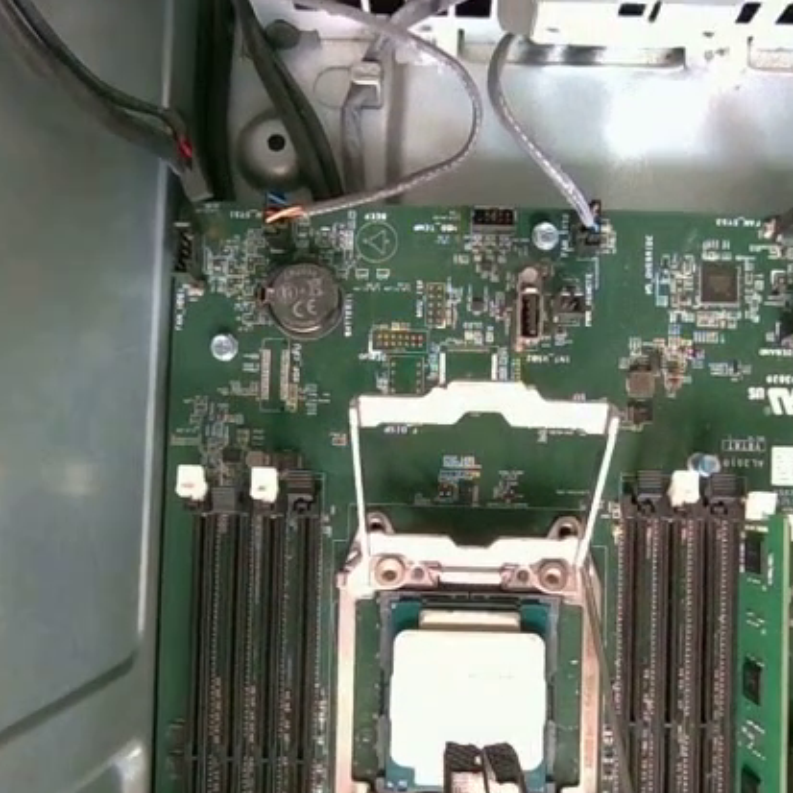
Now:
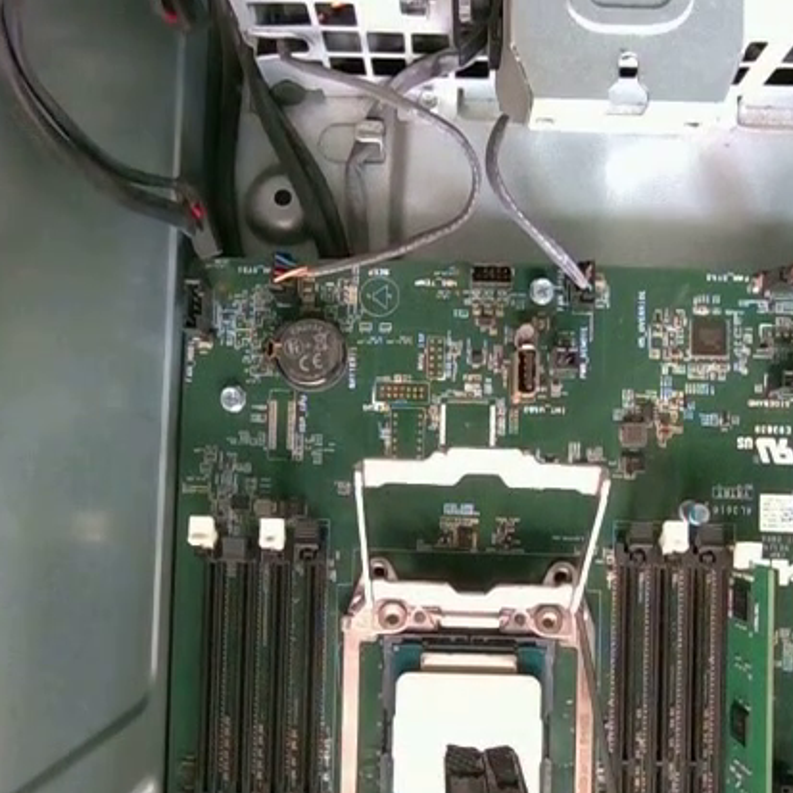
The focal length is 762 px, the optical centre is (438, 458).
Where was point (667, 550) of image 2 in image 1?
[676, 500]
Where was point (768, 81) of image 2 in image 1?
[780, 19]
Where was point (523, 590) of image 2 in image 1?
[526, 543]
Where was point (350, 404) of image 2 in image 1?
[346, 353]
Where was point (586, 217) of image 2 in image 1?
[591, 162]
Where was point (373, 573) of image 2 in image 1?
[370, 527]
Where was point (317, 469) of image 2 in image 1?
[312, 420]
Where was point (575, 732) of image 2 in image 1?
[580, 693]
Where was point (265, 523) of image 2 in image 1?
[257, 472]
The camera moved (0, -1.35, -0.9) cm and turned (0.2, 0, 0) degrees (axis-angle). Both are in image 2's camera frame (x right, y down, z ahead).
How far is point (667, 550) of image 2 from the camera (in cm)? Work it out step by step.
Same point in image 1: (676, 500)
Lens distortion: small
Without the rotation = (676, 500) rotated by (-0.2, 0, 0) degrees = (676, 503)
Parallax in y = 503 − 550 = -47 px
Pixels from centre = 503 − 458 = 45 px
Depth = (focal length × move down − pixels from centre × move ahead) ÷ parallax = (762 × (-1.35) − 45 × (-0.9)) ÷ (-47) = (-1028.7 − (-40.5)) ÷ (-47) = -988.2 ÷ (-47) = 21.0 cm
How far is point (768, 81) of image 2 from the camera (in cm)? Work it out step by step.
Same point in image 1: (780, 19)
Lens distortion: small
Without the rotation = (780, 19) rotated by (-0.2, 0, 0) degrees = (779, 23)
Parallax in y = 23 − 81 = -58 px
Pixels from centre = 23 − 458 = -435 px
Depth = (focal length × move down − pixels from centre × move ahead) ÷ parallax = (762 × (-1.35) − (-435) × (-0.9)) ÷ (-58) = (-1028.7 − 391.5) ÷ (-58) = -1420.2 ÷ (-58) = 24.5 cm
